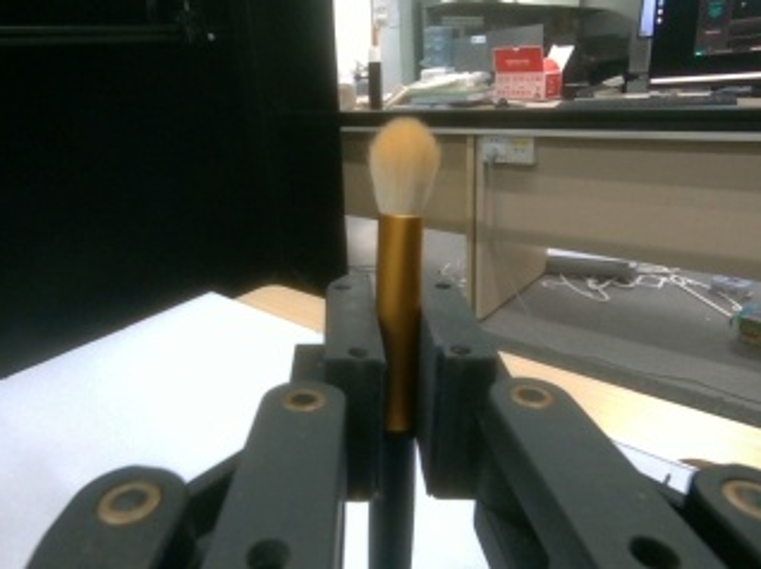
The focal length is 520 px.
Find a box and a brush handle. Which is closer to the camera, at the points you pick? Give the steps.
Box: pixel (527, 72), depth: about 171.1 cm
Brush handle: pixel (396, 295), depth: about 9.2 cm
Comparison: 9.2 < 171.1
Answer: brush handle
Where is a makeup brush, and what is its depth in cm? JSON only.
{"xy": [403, 147], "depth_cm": 9.4}
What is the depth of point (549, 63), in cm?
169.1
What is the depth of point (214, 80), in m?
1.39
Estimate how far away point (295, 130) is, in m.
1.43
